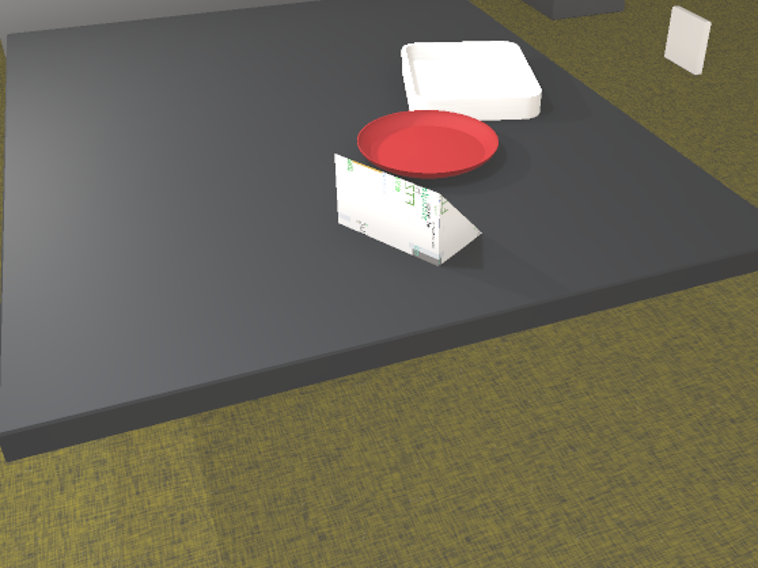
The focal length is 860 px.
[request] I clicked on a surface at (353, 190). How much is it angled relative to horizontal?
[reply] 90°
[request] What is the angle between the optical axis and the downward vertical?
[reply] 54°
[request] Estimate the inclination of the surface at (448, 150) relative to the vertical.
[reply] 90°
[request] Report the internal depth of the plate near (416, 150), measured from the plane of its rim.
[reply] 1.4 cm
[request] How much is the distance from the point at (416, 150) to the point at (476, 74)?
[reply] 24.5 cm
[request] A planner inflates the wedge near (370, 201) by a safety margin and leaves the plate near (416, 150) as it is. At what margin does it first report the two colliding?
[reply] 3.0 cm
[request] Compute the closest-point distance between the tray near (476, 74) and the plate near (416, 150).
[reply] 0.6 cm
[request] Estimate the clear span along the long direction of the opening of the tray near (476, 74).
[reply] 19.0 cm
